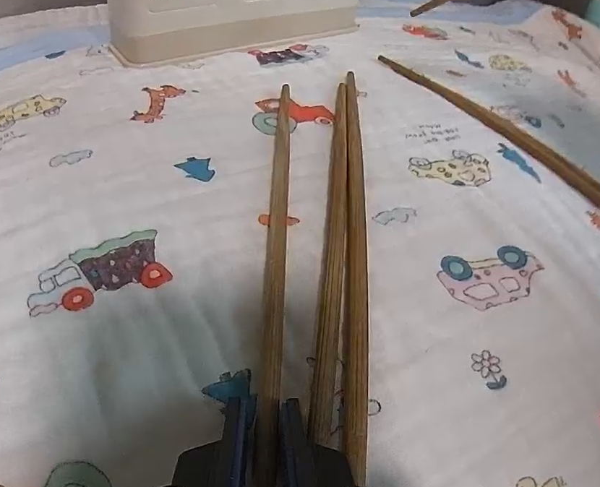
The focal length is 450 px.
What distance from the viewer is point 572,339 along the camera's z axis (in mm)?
158

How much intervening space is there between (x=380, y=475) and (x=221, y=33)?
0.268 metres

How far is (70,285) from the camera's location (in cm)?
14.3

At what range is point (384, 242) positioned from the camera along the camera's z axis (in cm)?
17.7

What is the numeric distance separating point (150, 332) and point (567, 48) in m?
0.587

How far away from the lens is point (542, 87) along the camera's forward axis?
1.100ft

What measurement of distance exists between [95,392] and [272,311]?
0.208 feet

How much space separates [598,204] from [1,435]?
311 millimetres

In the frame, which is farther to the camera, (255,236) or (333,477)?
(255,236)

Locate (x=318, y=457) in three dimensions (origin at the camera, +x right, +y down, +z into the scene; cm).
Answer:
(0.5, 4.6, 8.8)

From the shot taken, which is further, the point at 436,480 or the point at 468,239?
the point at 468,239

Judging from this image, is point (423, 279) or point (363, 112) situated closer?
point (423, 279)

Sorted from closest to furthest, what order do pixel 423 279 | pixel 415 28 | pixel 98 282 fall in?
pixel 98 282, pixel 423 279, pixel 415 28

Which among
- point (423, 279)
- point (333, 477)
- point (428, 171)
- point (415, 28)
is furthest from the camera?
point (415, 28)

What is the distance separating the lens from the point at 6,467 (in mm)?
97

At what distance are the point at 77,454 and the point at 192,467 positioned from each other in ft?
0.154

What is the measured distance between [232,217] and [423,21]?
0.340 metres

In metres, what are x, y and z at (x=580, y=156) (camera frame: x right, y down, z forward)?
(0.196, -0.067, 0.264)

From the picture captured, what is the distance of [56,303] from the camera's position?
138 millimetres

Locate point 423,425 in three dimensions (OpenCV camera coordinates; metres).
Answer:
(0.040, 0.056, 0.128)

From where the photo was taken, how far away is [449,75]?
12.01 inches

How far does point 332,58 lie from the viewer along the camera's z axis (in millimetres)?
288

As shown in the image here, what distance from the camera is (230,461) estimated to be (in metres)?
0.084
